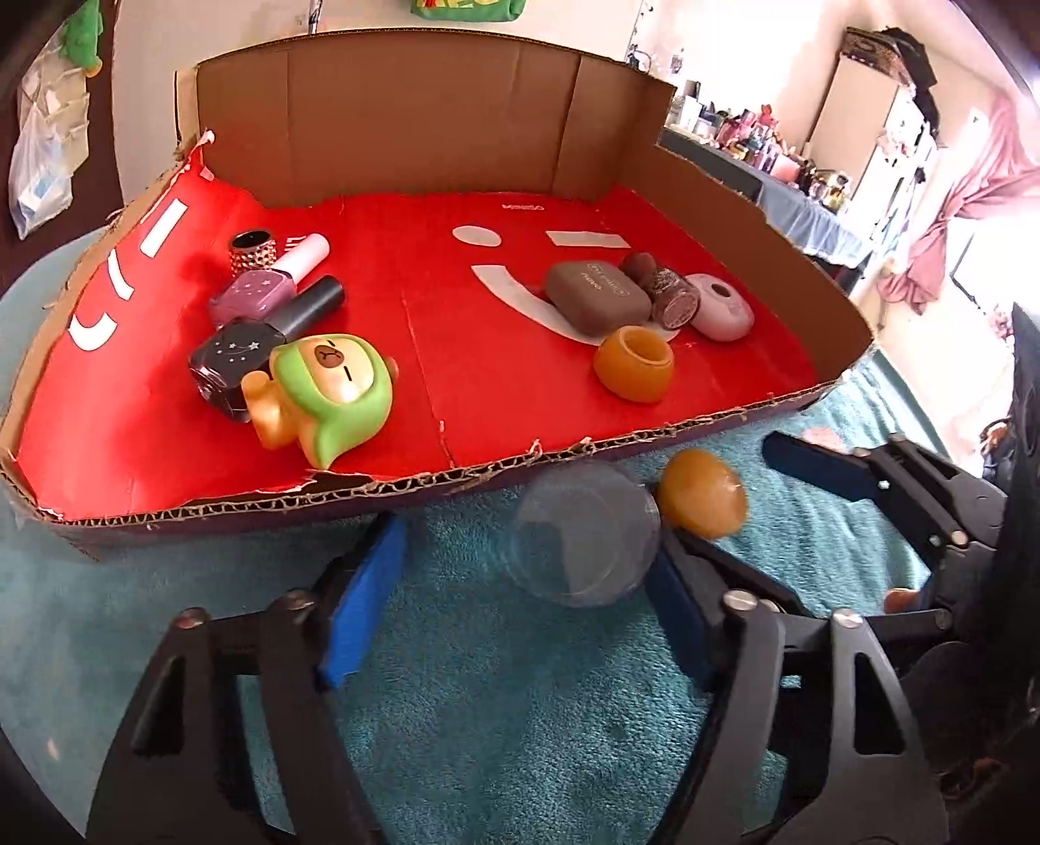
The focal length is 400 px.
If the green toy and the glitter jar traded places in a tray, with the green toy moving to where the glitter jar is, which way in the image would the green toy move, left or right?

Right

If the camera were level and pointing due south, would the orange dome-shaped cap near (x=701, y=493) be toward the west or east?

West

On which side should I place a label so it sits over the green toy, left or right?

Left

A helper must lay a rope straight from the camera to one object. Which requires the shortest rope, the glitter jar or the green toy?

The green toy

